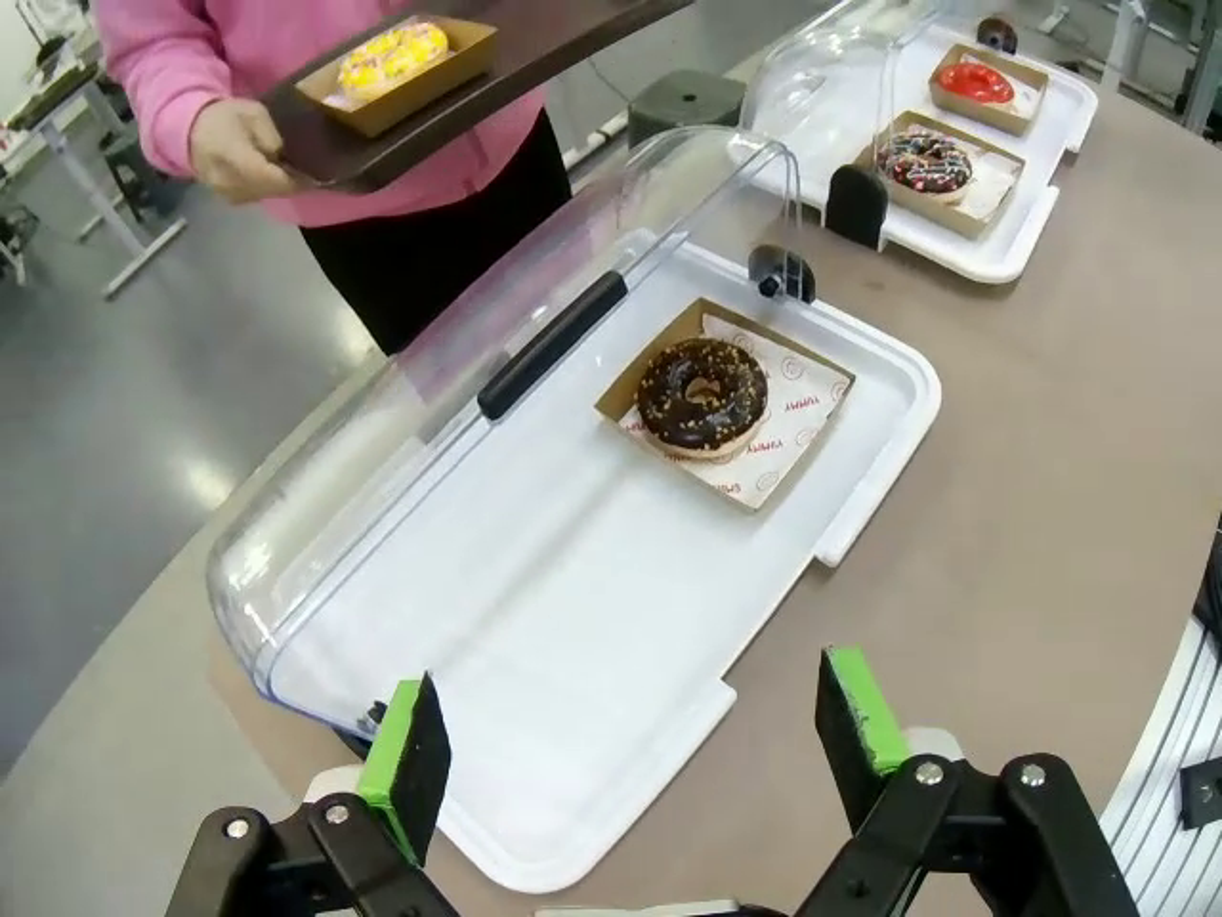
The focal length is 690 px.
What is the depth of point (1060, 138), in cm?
59.9
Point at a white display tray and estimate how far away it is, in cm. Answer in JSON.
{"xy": [579, 593], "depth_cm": 45.6}
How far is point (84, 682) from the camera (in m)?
1.490
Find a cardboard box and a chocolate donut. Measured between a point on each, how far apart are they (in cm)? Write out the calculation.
Cardboard box: pixel (1012, 123), depth: about 60.1 cm
Chocolate donut: pixel (701, 392), depth: about 48.8 cm
Gap across the image: about 49.6 cm
Depth gap = 60.1 - 48.8 = 11.3 cm
Straight-line distance = sqrt(gap across the image^2 + depth gap^2) = sqrt(49.6^2 + 11.3^2) = 50.9 cm
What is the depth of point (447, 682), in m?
0.440
